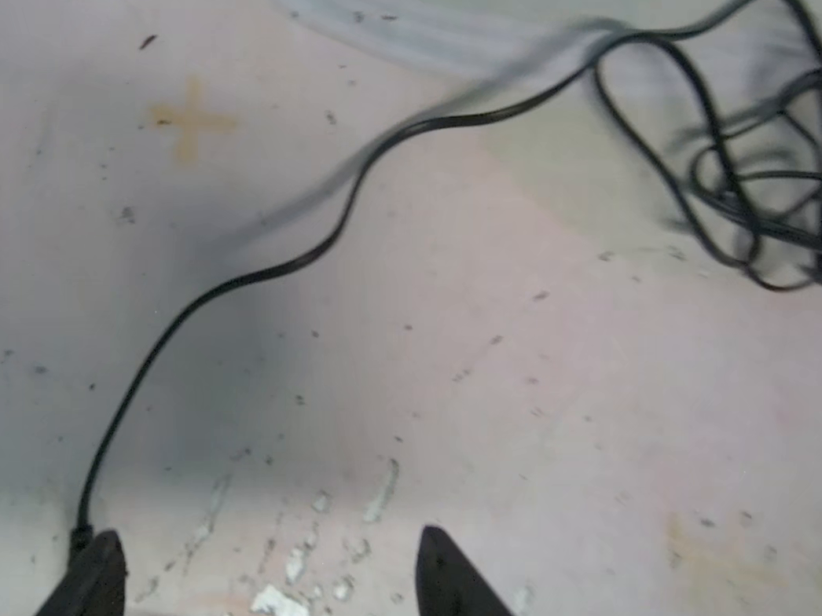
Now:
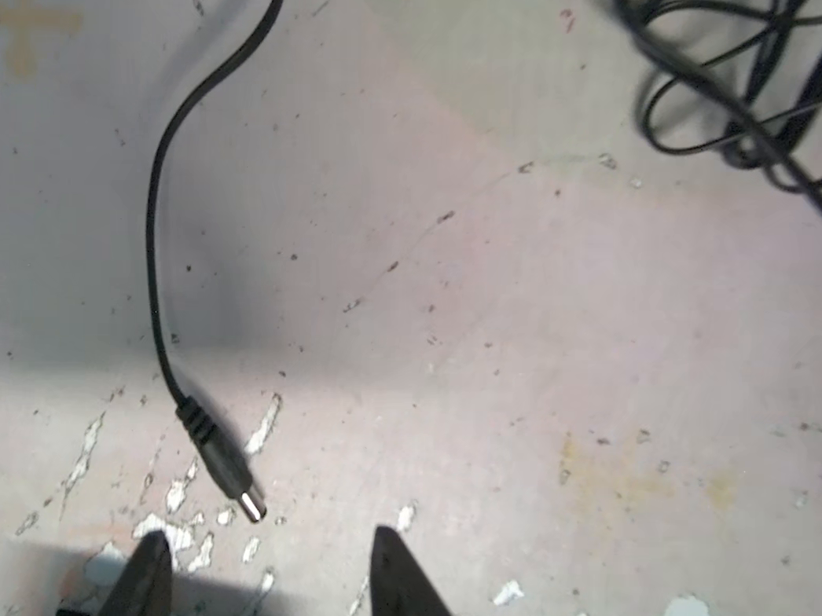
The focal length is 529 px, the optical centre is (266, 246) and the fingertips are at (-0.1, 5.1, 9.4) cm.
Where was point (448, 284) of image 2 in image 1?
[547, 358]
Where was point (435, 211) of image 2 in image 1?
[531, 291]
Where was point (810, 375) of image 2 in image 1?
out of view
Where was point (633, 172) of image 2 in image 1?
[701, 266]
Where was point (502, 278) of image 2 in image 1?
[595, 354]
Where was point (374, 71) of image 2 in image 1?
[473, 172]
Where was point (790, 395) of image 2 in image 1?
out of view
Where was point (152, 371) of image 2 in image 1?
[278, 431]
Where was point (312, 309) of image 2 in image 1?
[425, 377]
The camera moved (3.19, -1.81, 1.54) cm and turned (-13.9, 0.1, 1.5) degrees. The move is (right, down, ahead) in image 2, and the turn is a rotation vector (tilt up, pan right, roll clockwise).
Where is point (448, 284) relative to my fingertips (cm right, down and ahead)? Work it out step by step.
Match in image 1: (547, 358)
Lens distortion: small
With the camera's turn undone = (547, 358) rotated by (13.9, -0.1, -1.5) degrees = (541, 221)
Disparity in x = 541 - 448 = 93 px
Pixels from centre = 541 - 266 = 275 px
Depth = (focal length * move right - pixels from centre * move ahead) / disparity = (529 * 3.19 - 275 * 1.54) / 93 = (1687.51 - 423.5) / 93 = 1264.01 / 93 = 13.6 cm
Right of the camera = (x - centre x) * depth / focal length = (448 - 266) * 13.6 / 529 = 4.7 cm
Down from the camera = (y - centre y) * depth / focal length = (284 - 246) * 13.6 / 529 = 1.0 cm
Offset = (right, down, depth) - fingertips = (4.7, 1.0, 13.6) - (-0.1, 5.1, 9.4) = (4.8, -4.1, 4.2) cm
Would the fingertips close on that exact spot? no
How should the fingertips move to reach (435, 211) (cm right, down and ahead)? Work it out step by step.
Match in image 1: (531, 291)
Lens distortion: small
With the camera's turn undone = (531, 291) rotated by (13.9, -0.1, -1.5) degrees = (532, 155)
Disparity in x = 532 - 435 = 97 px
Pixels from centre = 532 - 266 = 266 px
Depth = (focal length * move right - pixels from centre * move ahead) / disparity = (529 * 3.19 - 266 * 1.54) / 97 = (1687.51 - 409.64) / 97 = 1277.87 / 97 = 13.2 cm
Right of the camera = (x - centre x) * depth / focal length = (435 - 266) * 13.2 / 529 = 4.2 cm
Down from the camera = (y - centre y) * depth / focal length = (211 - 246) * 13.2 / 529 = -0.9 cm
Offset = (right, down, depth) - fingertips = (4.2, -0.9, 13.2) - (-0.1, 5.1, 9.4) = (4.3, -6.0, 3.8) cm
Would the fingertips close on that exact spot? no
